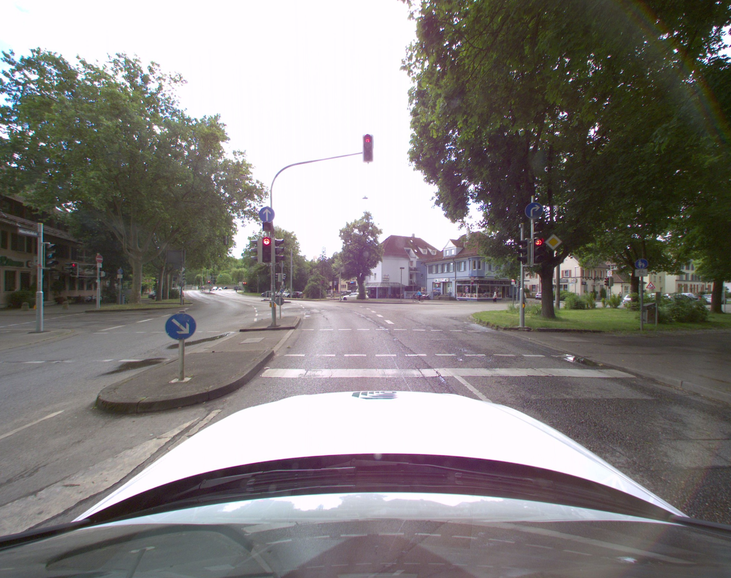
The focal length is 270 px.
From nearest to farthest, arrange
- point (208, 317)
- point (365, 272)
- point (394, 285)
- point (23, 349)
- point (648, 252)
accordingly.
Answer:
point (23, 349) < point (208, 317) < point (648, 252) < point (365, 272) < point (394, 285)

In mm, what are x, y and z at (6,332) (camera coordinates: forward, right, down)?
(10774, -14323, 1735)

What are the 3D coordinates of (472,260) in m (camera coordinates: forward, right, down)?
(43.62, 16.19, -4.18)

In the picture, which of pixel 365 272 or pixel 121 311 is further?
pixel 365 272

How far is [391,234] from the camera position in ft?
209

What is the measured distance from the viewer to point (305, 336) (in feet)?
28.8

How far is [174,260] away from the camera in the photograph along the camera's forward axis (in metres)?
26.2

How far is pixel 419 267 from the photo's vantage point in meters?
60.9

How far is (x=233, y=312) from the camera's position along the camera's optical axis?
63.7 feet

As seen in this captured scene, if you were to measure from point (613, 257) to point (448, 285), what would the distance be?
26.1 meters

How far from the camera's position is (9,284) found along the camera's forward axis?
2127 centimetres

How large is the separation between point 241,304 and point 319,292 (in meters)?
15.4

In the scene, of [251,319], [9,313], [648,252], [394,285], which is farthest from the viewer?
[394,285]

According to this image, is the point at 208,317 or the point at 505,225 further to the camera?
the point at 208,317

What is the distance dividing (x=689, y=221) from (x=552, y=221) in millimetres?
7153

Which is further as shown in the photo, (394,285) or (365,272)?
(394,285)

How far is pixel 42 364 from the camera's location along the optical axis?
591 cm

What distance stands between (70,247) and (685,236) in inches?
2077

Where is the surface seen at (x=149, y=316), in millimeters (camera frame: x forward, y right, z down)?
(16909, -13656, 1791)

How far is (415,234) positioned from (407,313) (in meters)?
51.9

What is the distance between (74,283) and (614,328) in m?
45.9

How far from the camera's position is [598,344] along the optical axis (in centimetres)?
794

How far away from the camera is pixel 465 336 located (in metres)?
8.90
